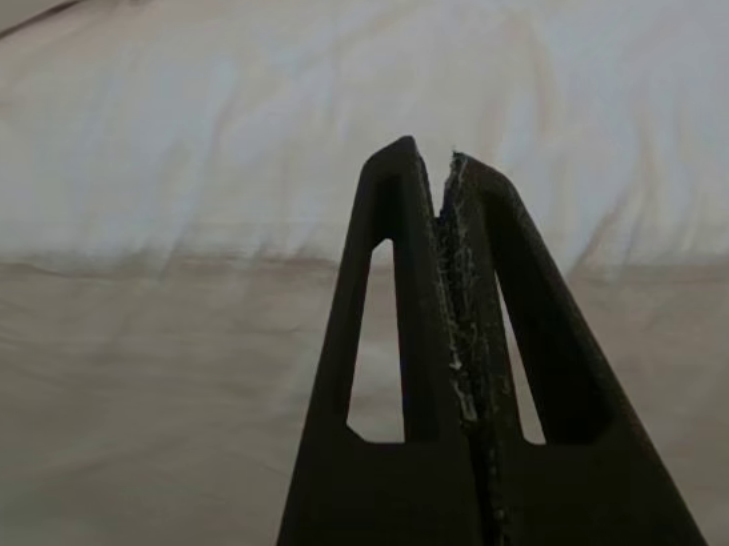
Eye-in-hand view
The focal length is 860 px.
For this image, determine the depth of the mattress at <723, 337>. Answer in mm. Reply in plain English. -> 369 millimeters or so.
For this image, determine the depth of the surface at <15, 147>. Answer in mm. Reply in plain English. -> 369 millimeters or so.
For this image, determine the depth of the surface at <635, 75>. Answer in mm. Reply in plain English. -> 383 millimeters or so.
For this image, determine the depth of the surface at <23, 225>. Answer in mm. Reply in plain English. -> 360 millimeters or so.
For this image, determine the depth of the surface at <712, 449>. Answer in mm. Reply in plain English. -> 404 millimeters or so.
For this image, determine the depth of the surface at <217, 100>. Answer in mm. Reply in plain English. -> 373 millimeters or so.
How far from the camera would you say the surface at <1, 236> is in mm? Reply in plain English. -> Roughly 360 millimeters from the viewpoint.
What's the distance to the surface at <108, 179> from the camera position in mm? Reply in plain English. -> Roughly 362 millimeters.
